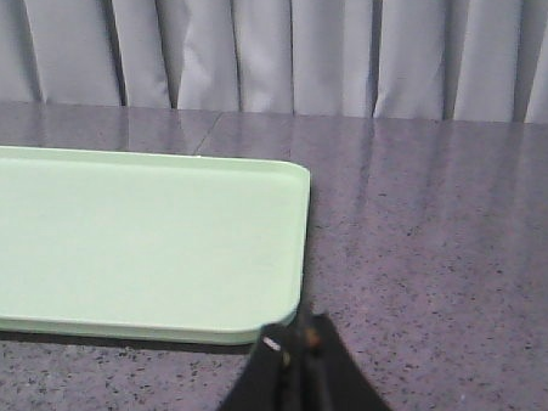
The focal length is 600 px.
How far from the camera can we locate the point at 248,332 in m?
0.29

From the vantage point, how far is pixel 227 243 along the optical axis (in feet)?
1.31

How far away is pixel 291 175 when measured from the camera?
0.52m

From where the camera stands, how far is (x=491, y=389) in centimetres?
27.0

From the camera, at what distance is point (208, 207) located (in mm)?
455

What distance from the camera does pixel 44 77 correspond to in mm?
763

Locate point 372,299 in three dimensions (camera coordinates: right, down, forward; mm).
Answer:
(56, 53, 338)

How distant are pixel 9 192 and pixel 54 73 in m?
0.34

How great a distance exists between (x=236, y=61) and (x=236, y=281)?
45.8 cm

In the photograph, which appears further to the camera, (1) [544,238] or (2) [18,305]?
(1) [544,238]

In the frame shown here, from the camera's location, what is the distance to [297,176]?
51.1 centimetres

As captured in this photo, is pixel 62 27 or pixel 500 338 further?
pixel 62 27

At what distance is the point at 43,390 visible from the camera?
266 mm

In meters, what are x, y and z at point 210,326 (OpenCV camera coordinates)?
(-0.032, 0.062, 0.309)

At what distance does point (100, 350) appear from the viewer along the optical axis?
29.2 cm

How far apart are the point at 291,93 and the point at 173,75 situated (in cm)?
15.3

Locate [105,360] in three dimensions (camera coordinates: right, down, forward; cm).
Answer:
(-8.0, 7.3, 28.6)

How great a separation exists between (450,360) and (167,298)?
0.501ft

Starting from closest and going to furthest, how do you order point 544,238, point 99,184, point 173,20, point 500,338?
point 500,338 < point 544,238 < point 99,184 < point 173,20

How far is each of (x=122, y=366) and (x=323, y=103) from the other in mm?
527

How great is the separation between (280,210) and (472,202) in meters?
0.16

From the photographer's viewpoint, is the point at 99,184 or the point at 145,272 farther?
the point at 99,184

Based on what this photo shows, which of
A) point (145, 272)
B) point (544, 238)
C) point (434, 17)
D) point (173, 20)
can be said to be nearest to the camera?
point (145, 272)
